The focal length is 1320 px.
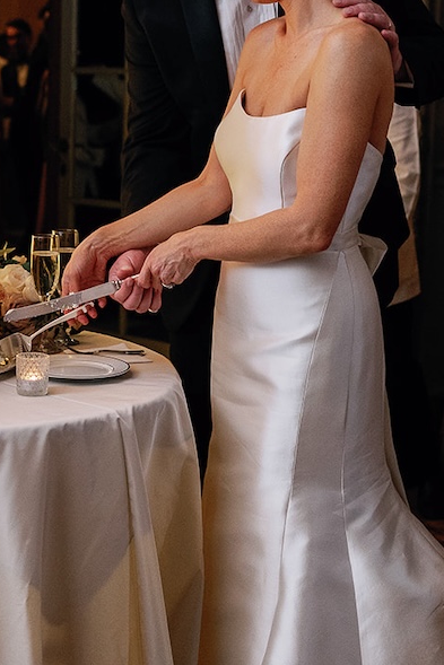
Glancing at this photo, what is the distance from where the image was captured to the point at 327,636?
7.36 ft

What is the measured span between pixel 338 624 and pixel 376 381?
0.42m

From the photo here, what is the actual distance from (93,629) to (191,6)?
1.55m

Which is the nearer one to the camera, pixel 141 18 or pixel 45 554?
pixel 45 554

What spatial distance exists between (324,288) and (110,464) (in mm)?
502

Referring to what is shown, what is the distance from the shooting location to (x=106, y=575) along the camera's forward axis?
2.07m

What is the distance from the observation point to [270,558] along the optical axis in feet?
7.45

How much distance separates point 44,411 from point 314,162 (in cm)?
60

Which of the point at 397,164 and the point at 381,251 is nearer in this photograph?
the point at 381,251

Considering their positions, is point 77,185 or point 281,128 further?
point 77,185

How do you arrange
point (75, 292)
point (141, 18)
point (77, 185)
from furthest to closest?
point (77, 185) > point (141, 18) > point (75, 292)

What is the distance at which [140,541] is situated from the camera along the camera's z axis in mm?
2083

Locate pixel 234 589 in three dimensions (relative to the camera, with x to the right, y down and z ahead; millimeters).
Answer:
(20, 442, 2336)

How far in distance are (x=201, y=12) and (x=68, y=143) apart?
2377 millimetres

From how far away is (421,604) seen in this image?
2308 mm

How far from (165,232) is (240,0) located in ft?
2.52

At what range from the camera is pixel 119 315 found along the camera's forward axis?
539cm

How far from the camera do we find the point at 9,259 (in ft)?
8.31

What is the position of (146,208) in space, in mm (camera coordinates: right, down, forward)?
(-149, -246, 2601)

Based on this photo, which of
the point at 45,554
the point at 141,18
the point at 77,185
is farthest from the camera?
the point at 77,185

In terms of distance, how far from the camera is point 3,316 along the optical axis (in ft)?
7.74

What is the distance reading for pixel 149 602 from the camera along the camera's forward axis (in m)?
2.10

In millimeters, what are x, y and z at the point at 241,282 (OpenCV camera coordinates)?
(34, -89, 2356)
